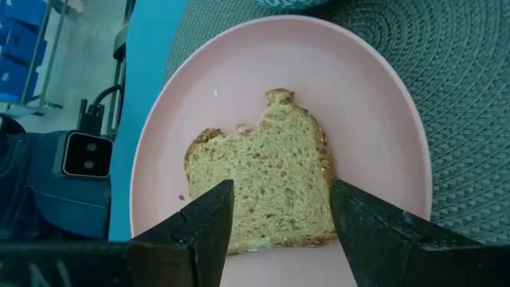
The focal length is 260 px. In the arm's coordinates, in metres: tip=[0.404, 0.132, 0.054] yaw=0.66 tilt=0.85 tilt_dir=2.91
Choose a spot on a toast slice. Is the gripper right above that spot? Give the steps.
Toast slice: at (275, 159)
Spot straight below the gripper: (311, 193)
Error right in the picture ≈ -0.020 m
Error up in the picture ≈ 0.021 m
Picture right, in the arm's axes = (cos(yaw), sin(yaw)) = (cos(0.66), sin(0.66)) = (0.790, 0.613)
Picture up, in the arm's axes = (-sin(yaw), cos(yaw)) = (-0.613, 0.790)
Move = error right * picture right + error up * picture up = -0.020 * (0.790, 0.613) + 0.021 * (-0.613, 0.790) = (-0.029, 0.004) m
New position = tip + move = (0.404, 0.132) + (-0.029, 0.004) = (0.375, 0.136) m
Length of the move = sqrt((-0.029)^2 + 0.004^2) = 0.029 m
Lined up (within 0.02 m)? 0.029 >= 0.02, so no
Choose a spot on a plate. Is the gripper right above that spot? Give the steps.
Plate: at (295, 53)
Spot straight below the gripper: (311, 193)
Error right in the picture ≈ -0.004 m
Error up in the picture ≈ 0.084 m
Picture right, in the arm's axes = (cos(yaw), sin(yaw)) = (cos(0.66), sin(0.66)) = (0.790, 0.613)
Picture up, in the arm's axes = (-sin(yaw), cos(yaw)) = (-0.613, 0.790)
Move = error right * picture right + error up * picture up = -0.004 * (0.790, 0.613) + 0.084 * (-0.613, 0.790) = (-0.055, 0.064) m
New position = tip + move = (0.404, 0.132) + (-0.055, 0.064) = (0.349, 0.196) m
Length of the move = sqrt((-0.055)^2 + 0.064^2) = 0.084 m
Lined up (within 0.02 m)? 0.084 >= 0.02, so no
